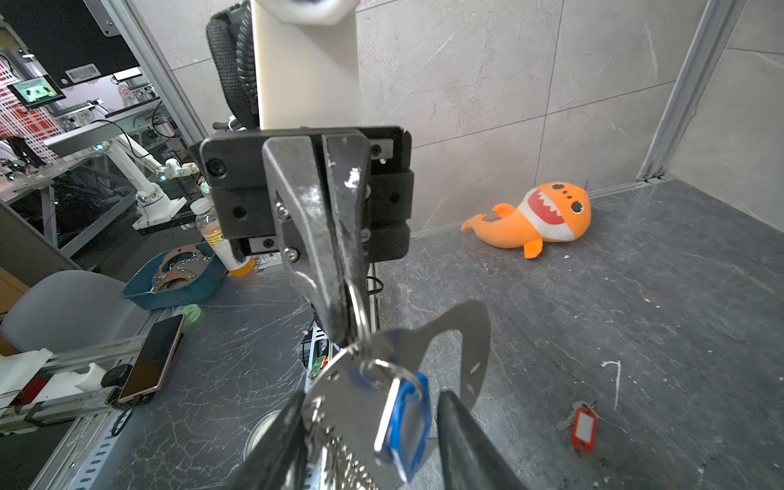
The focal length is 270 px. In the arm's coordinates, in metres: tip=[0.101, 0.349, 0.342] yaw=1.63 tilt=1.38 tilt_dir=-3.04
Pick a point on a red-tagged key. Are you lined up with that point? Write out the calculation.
Red-tagged key: pixel (584, 426)
Going straight down, the gripper lands at: (371, 402)
Gap right in the image: about 0.206 m
Gap up in the image: about 0.093 m, after correcting for the viewing angle (in raw pixels, the point is below the landing spot)
Image right, in the arm's axes = (cos(yaw), sin(yaw)) = (cos(1.63), sin(1.63)) = (-0.059, 0.998)
Image up, in the arm's axes = (-sin(yaw), cos(yaw)) = (-0.998, -0.059)
Move = gap right * image right + gap up * image up = 0.206 * (-0.059, 0.998) + 0.093 * (-0.998, -0.059) = (-0.105, 0.200) m
New position = tip + move = (0.101, 0.349) + (-0.105, 0.200) = (-0.004, 0.549) m
Distance to move = sqrt((-0.105)^2 + 0.200^2) = 0.226 m
Lined up (within 0.02 m)? 0.226 >= 0.02, so no
